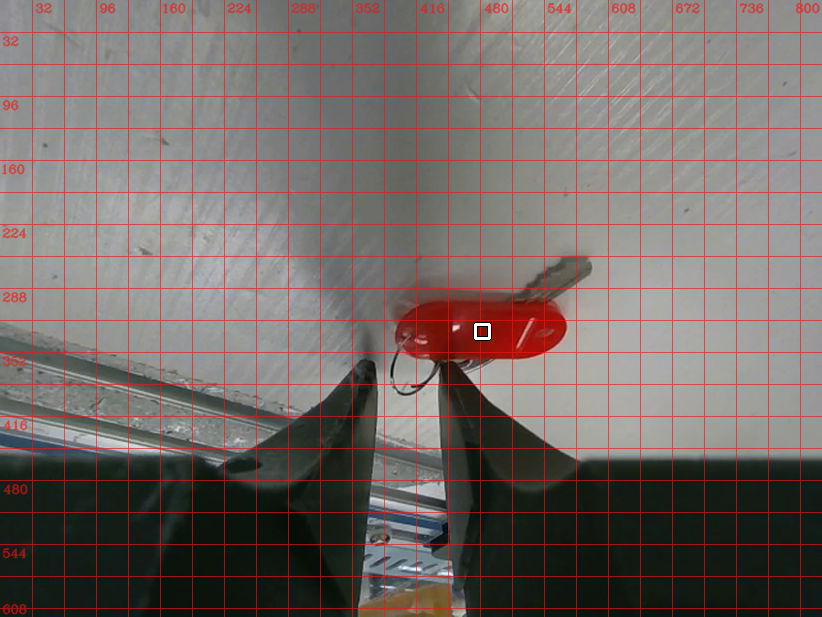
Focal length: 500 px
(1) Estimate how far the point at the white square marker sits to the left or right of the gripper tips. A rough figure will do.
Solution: Approximately 2 centimetres to the right.
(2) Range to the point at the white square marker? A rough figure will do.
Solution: 14 centimetres from the camera.
